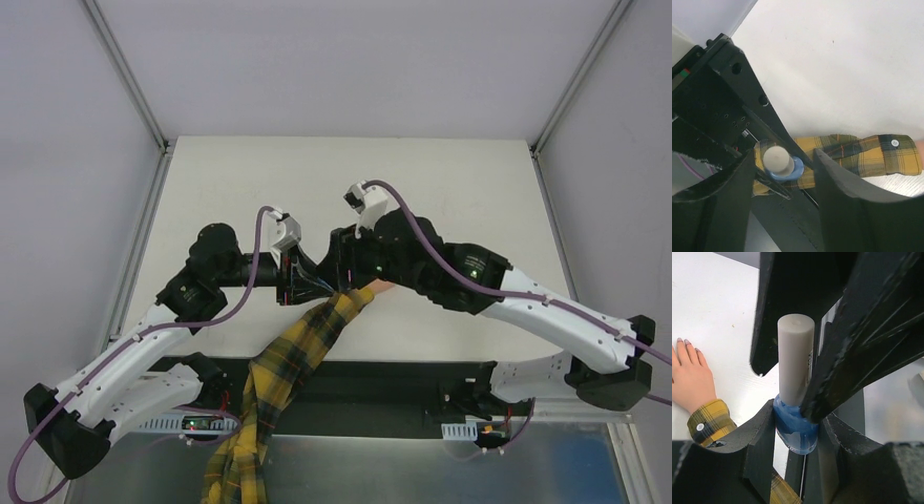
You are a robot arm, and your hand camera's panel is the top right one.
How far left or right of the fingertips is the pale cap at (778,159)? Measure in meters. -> left by 0.004 meters
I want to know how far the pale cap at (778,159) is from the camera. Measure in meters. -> 0.162 meters
